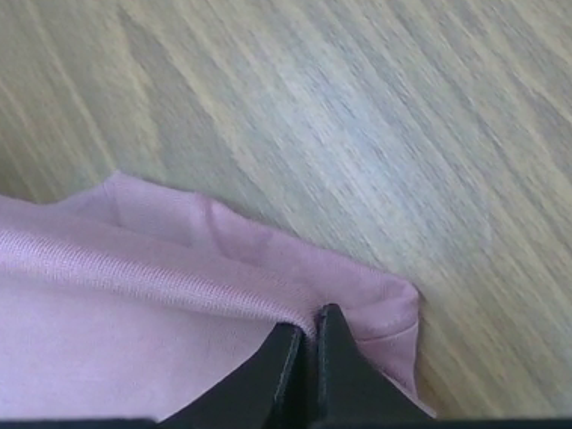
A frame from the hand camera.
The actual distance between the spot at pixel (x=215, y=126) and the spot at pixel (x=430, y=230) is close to 77 millimeters.
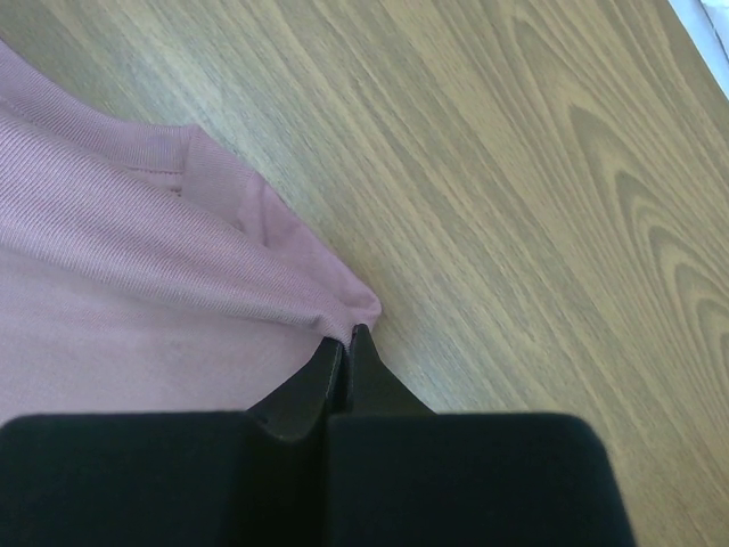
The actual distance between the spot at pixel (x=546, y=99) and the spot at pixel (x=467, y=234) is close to 68 millimeters.
